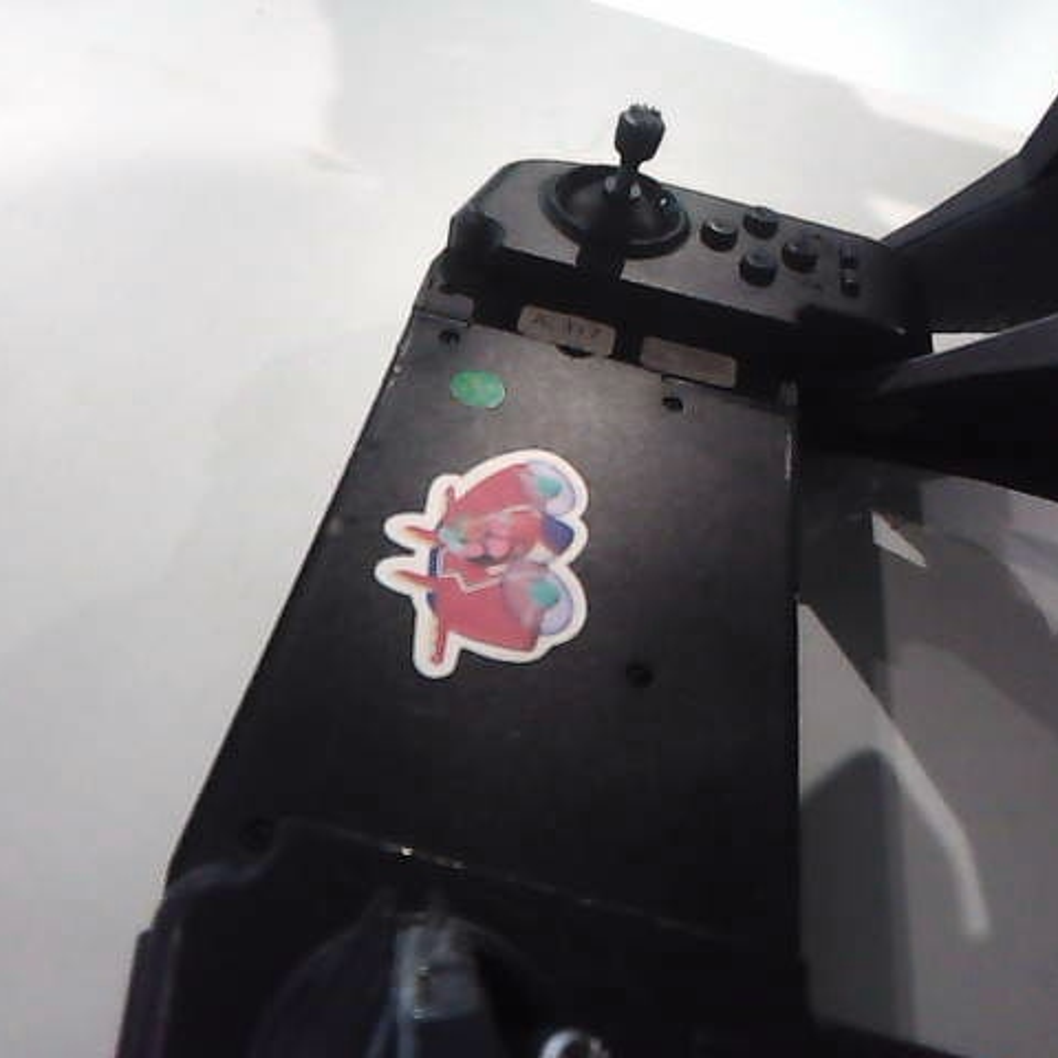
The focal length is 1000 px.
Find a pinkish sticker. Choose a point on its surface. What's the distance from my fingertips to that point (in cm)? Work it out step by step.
Where the fingertips would meet: pixel (406, 932), depth: about 9.5 cm
Pinkish sticker: pixel (488, 578), depth: about 15.7 cm
Ahead = object depth - fingertip depth = 15.7 - 9.5 = 6.2 cm
Right of the fingertips: about 0.7 cm
Down from the fingertips: about -3.0 cm
Total distance = sqrt(ahead^2 + right^2 + down^2) = sqrt(6.2^2 + 0.7^2 + (-3.0)^2) = 6.9 cm
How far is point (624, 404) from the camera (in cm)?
19.1
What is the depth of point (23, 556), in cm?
17.8
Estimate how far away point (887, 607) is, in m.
0.21
